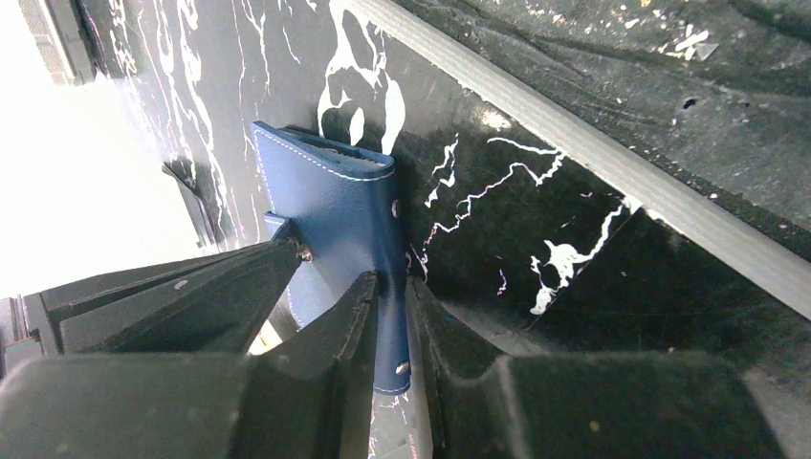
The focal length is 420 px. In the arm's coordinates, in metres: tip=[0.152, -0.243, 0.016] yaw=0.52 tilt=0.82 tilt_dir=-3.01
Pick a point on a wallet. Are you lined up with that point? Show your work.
Wallet: pixel (330, 181)
Where the gripper would land if it went straight down: (391, 282)
Offset right in the picture ≈ -0.019 m
Offset up in the picture ≈ 0.037 m
Picture right, in the arm's axes = (cos(yaw), sin(yaw)) = (cos(0.52), sin(0.52)) = (0.868, 0.497)
Picture up, in the arm's axes = (-sin(yaw), cos(yaw)) = (-0.497, 0.868)
Move = offset right × picture right + offset up × picture up = -0.019 × (0.868, 0.497) + 0.037 × (-0.497, 0.868) = (-0.035, 0.023) m
Goal = tip + move = (0.152, -0.243) + (-0.035, 0.023) = (0.117, -0.220) m
Length of the move = √((-0.035)² + 0.023²) = 0.042 m
Lined up (within 0.02 m)? 0.042 ≥ 0.02, so no
